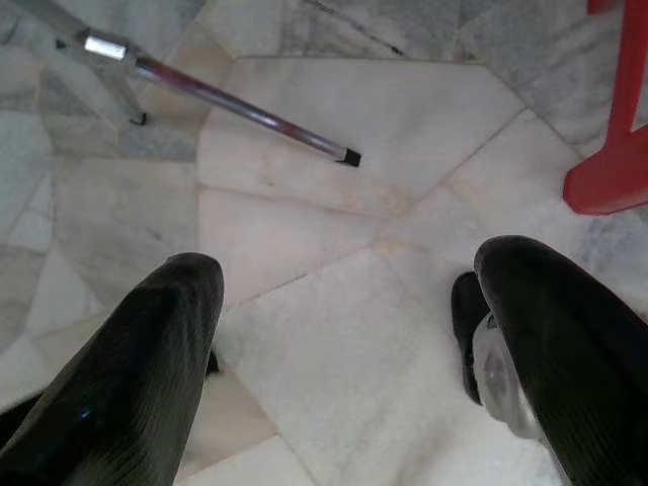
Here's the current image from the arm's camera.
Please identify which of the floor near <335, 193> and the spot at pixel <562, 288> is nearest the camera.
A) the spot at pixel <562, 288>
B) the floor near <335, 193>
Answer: A)
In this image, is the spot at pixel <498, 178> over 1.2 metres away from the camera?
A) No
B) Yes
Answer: A)
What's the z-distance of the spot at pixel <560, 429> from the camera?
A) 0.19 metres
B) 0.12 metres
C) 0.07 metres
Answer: C)
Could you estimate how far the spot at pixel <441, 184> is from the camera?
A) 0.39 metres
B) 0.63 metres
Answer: B)
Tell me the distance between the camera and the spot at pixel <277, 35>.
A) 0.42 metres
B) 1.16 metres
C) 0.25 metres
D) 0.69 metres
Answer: D)
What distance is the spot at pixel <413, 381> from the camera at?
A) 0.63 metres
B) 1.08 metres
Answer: A)
